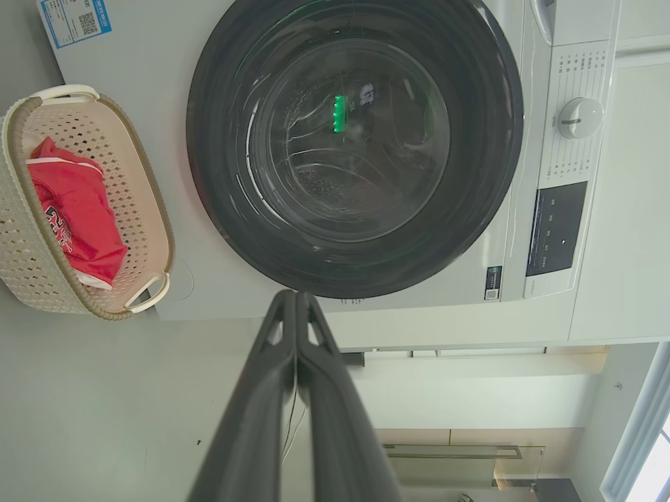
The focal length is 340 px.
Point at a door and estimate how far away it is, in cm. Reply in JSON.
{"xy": [355, 146], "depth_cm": 50.5}
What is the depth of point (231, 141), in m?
0.460
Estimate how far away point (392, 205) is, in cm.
51.7
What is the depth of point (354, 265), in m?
0.547
